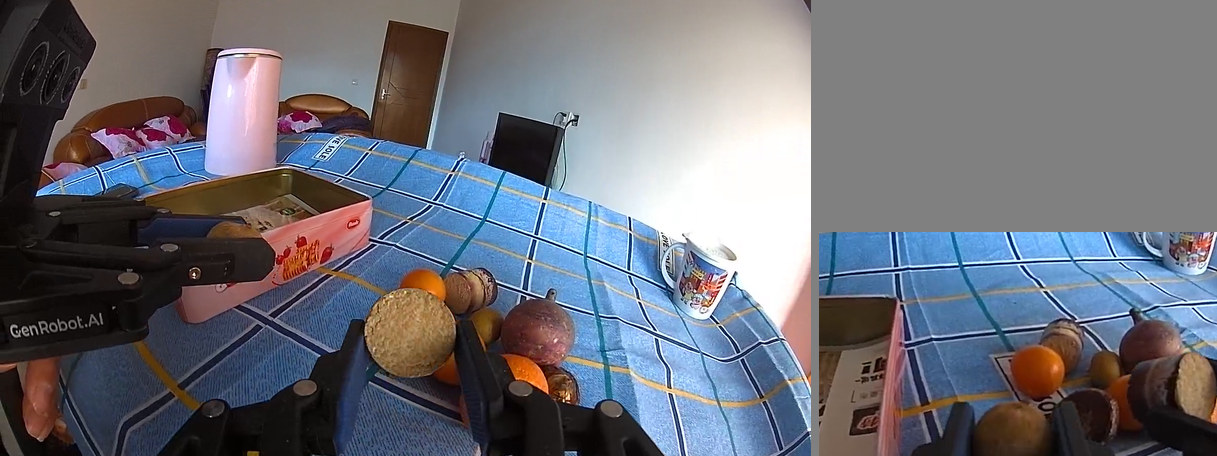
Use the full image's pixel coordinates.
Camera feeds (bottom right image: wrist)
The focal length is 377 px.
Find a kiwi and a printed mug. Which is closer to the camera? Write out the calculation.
Kiwi: at (1107, 369), depth ≈ 26.0 cm
Printed mug: at (1187, 237), depth ≈ 49.8 cm
Compare the depths: 26.0 < 49.8
Closer to the camera: kiwi
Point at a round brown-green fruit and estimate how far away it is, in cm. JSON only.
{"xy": [1013, 446], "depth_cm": 10.3}
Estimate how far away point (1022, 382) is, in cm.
24.5
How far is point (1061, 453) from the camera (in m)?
0.10
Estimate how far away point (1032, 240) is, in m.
0.52
